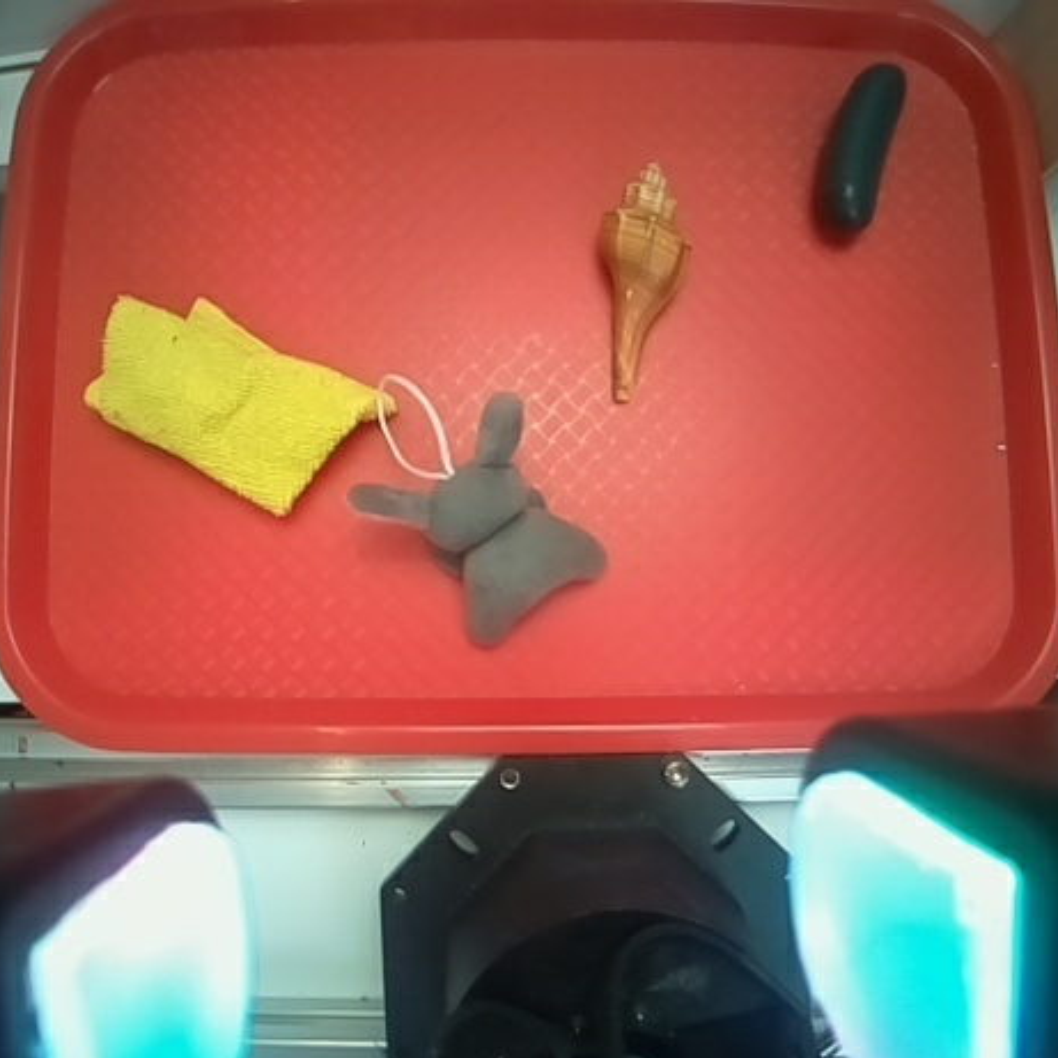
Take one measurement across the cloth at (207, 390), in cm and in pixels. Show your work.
Real size ≈ 9.5 cm
Opposite edges: (104, 336), (332, 455)
Size in the image = √((332 - 104)² + (455 - 336)²) = 257 px
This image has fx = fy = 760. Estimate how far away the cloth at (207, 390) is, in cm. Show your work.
Distance = focal length × real size / size in the image = 760 × 9.5 / 257 = 28.1 cm
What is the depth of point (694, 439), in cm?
28.9
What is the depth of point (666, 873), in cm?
23.5
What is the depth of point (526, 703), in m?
0.28
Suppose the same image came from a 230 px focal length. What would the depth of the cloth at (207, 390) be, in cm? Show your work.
Distance = focal length × real size / size in the image = 230 × 9.5 / 257 = 8.5 cm
